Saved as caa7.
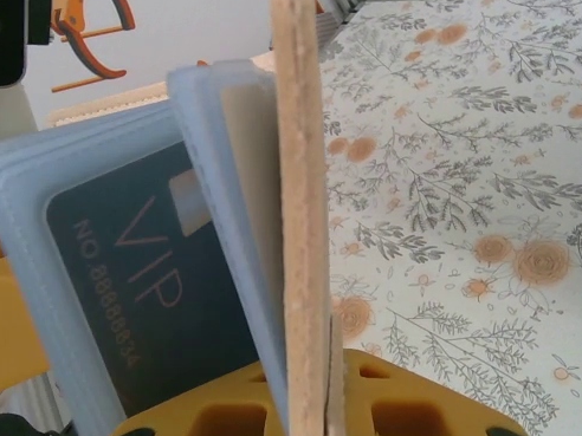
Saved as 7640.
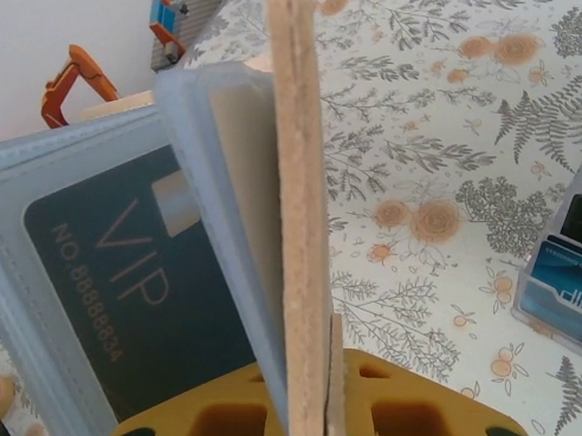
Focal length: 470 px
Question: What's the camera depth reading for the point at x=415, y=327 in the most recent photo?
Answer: Roughly 36.0 cm

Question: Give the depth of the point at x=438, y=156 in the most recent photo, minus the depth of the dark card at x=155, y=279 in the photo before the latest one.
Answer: 33.7 cm

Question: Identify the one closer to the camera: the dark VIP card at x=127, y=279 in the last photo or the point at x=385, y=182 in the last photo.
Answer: The dark VIP card at x=127, y=279 in the last photo

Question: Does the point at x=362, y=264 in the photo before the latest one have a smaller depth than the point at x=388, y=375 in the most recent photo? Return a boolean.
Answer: False

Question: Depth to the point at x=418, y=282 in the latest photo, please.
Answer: Roughly 37.6 cm

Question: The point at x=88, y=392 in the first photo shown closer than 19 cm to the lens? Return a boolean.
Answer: True

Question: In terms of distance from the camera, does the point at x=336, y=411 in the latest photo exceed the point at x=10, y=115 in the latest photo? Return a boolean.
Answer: False

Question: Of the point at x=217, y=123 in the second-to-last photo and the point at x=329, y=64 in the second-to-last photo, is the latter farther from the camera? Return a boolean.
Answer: True

